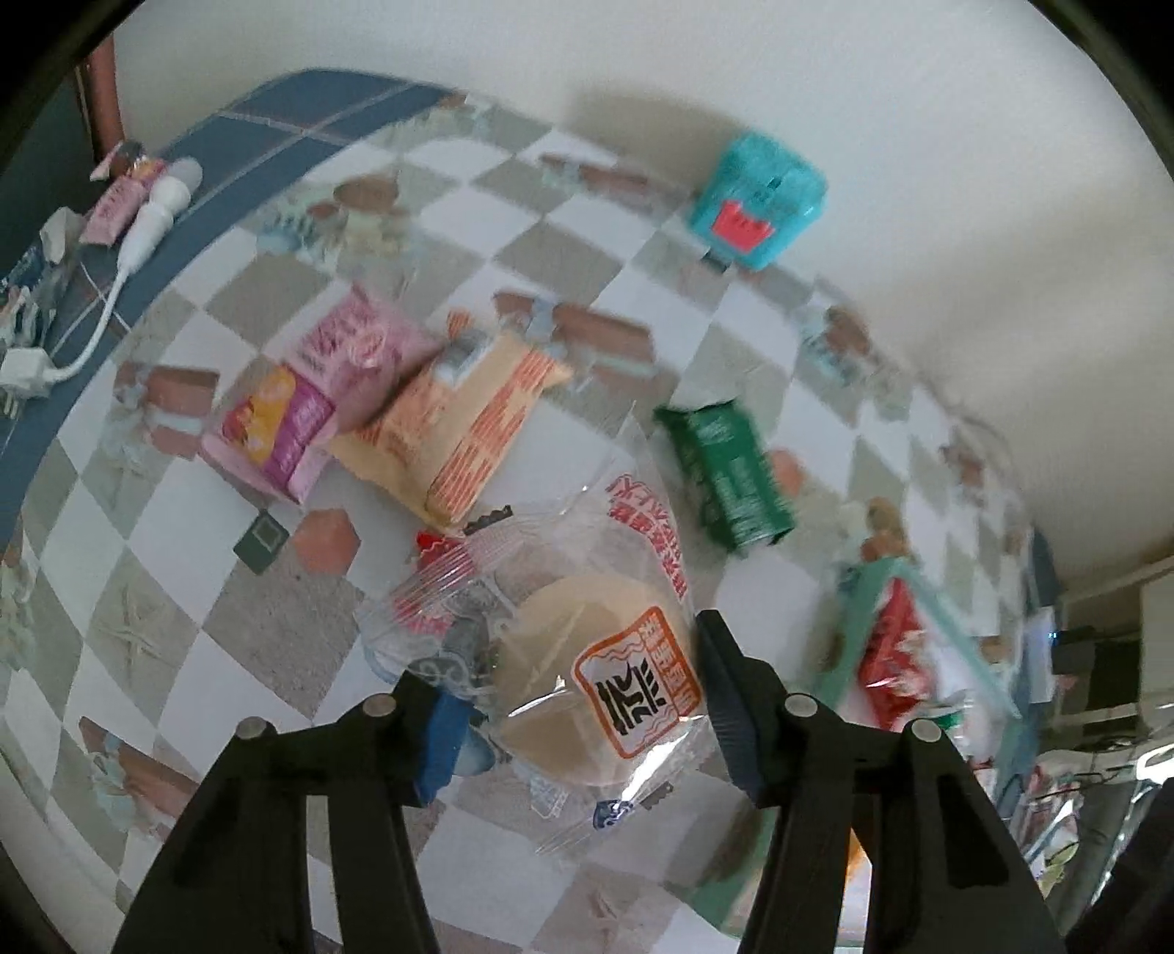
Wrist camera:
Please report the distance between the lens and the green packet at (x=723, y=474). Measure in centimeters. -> 20.4 centimeters.
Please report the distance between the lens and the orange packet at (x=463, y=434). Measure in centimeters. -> 16.2 centimeters.
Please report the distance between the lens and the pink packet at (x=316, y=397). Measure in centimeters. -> 14.9 centimeters.
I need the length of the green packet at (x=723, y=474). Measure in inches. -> 2.8 inches.
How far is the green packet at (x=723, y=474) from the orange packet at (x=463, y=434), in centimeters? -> 11.8 centimeters.
